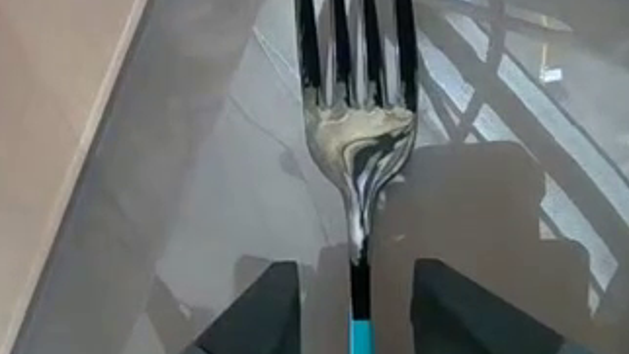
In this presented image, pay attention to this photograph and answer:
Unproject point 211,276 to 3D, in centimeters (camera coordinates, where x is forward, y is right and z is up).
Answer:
(13.8, -2.3, -2.2)

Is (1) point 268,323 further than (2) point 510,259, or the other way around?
(2) point 510,259

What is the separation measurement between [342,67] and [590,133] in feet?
0.16

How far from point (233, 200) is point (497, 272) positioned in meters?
0.06

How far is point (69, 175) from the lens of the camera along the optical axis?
0.15 m

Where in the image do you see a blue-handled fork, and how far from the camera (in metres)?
[354, 177], 0.126 metres

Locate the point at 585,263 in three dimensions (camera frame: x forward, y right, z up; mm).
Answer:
(123, 52, -17)

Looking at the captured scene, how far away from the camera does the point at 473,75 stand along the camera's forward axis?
130 millimetres

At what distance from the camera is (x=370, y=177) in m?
0.13

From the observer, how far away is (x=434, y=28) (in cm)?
13.2

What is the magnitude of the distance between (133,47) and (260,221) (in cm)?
5.1

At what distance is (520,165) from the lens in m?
0.13

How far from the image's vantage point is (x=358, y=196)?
0.13m

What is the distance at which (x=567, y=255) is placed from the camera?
124mm

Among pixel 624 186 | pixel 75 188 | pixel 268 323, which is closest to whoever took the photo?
pixel 268 323

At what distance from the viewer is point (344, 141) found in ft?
0.41
